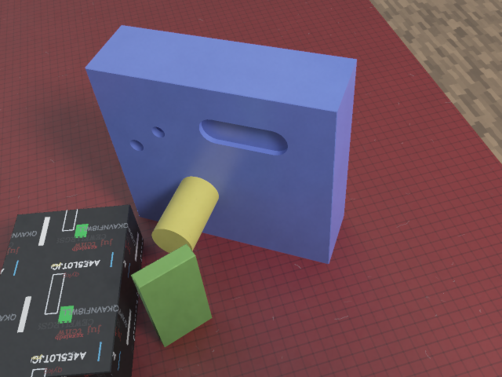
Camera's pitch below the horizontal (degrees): 49
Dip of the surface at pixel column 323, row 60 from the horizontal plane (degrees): 0
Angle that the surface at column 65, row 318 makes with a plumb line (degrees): 90
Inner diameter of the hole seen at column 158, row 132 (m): 0.01
